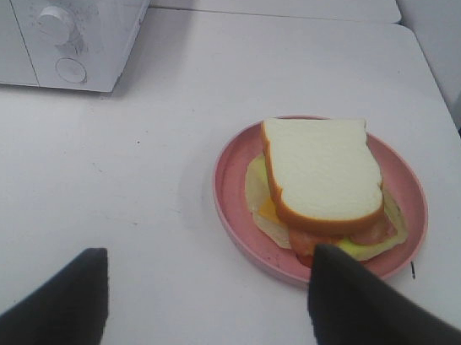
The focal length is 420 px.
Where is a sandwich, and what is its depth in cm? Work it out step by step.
Position in the image: (314, 189)
Opposite edges: (252, 215), (377, 165)
Span in pixels = √((377 − 252)² + (215 − 165)²) = 135 px
Real span ≈ 12.9 cm
Distance from the camera = focal length × real span ÷ span in pixels = 420 × 12.9 ÷ 135 = 40.1 cm
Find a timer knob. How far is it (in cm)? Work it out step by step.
Position in the image: (57, 26)
Opposite edges: (39, 30), (74, 19)
Span in pixels = √((74 − 39)² + (30 − 19)²) = 37 px
Real span ≈ 3.7 cm
Distance from the camera = focal length × real span ÷ span in pixels = 420 × 3.7 ÷ 37 = 42.0 cm
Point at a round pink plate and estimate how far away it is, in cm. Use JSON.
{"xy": [279, 261], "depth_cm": 39.1}
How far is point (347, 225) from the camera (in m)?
0.370
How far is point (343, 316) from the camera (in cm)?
9.8
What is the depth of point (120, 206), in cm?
43.5
